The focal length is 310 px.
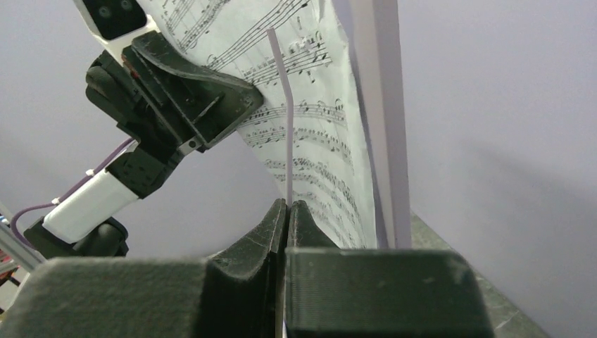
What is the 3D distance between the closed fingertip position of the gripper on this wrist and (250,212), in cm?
84.0

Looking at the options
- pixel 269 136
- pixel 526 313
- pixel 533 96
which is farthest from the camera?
pixel 526 313

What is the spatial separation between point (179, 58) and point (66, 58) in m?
0.627

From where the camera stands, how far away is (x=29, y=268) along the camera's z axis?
2.546 feet

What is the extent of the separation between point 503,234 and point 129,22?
2.195 feet

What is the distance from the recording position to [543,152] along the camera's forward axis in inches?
17.39

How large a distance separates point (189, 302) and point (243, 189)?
0.913 m

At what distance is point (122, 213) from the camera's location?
843 mm

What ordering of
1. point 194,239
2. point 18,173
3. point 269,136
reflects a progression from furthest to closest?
point 194,239, point 18,173, point 269,136

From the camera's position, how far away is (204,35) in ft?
0.684

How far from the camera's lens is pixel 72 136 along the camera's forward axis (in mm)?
735

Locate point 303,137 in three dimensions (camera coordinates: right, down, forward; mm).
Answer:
(-1, -18, 189)

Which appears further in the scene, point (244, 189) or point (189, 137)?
point (244, 189)

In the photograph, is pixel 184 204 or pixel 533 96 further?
pixel 184 204

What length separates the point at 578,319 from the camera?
1.598 ft

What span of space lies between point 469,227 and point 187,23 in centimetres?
68.3

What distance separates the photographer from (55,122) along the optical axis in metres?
0.712

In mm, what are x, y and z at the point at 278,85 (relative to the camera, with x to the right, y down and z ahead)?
(-15, -49, 184)

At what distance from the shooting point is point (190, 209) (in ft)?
2.950

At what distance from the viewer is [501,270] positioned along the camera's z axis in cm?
62.0

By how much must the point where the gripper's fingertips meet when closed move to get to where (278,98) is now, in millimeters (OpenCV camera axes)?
(-10, -62, 42)

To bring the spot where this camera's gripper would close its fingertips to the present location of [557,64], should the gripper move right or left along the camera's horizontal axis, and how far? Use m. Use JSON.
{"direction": "right", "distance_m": 0.324}

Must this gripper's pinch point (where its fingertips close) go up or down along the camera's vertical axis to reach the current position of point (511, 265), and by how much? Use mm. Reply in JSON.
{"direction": "down", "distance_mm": 171}

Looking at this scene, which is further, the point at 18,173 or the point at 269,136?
the point at 18,173

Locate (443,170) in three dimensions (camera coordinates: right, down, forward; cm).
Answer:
(31.7, 0.7, 69.5)

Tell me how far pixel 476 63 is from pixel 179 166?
72.7cm

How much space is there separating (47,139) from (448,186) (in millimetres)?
951
